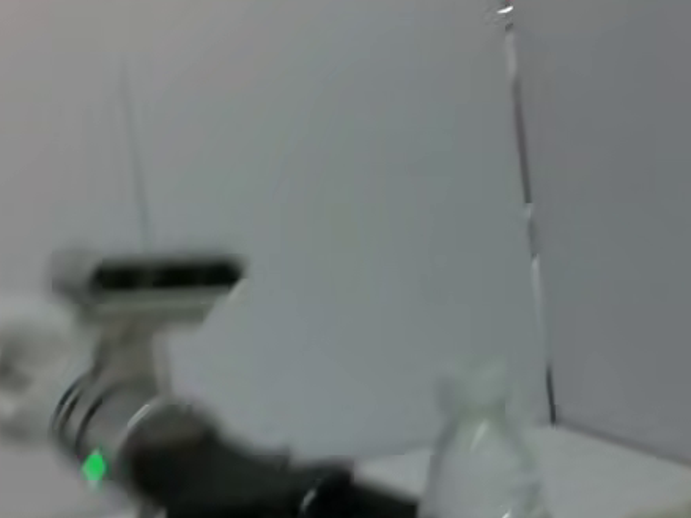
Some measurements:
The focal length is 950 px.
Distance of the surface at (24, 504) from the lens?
about 83.9 cm

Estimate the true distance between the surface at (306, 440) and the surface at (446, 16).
about 43.6 cm

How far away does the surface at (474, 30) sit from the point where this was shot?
about 95.0 cm

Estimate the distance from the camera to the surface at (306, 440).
about 92.5 cm

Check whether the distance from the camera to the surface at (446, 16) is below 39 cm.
no

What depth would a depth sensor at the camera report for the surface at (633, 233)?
about 83.1 cm

